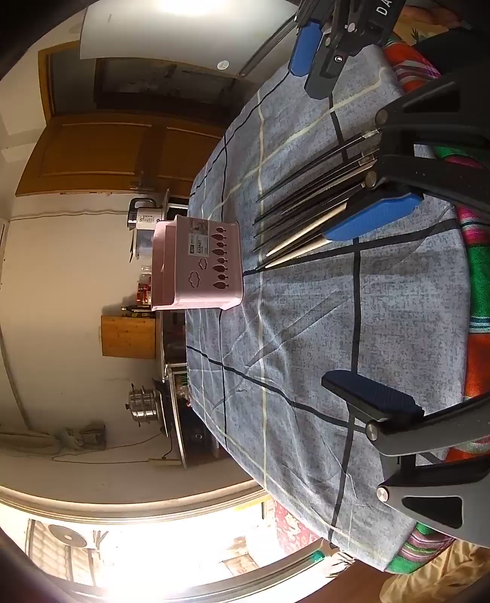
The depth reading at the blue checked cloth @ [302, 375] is 0.25 metres.
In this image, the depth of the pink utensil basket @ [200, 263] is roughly 0.35 metres.
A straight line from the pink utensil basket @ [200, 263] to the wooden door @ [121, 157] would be 1.57 metres long.
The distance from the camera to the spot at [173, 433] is 1.29 metres.
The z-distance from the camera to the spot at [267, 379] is 0.31 metres.
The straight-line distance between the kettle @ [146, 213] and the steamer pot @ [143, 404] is 1.22 metres.
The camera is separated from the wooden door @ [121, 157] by 1.17 metres.
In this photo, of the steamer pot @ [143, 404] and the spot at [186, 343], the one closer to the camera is the spot at [186, 343].
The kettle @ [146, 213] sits 1.21 metres from the camera.
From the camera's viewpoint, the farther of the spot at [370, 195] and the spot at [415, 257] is the spot at [415, 257].
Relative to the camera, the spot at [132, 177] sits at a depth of 1.23 metres.
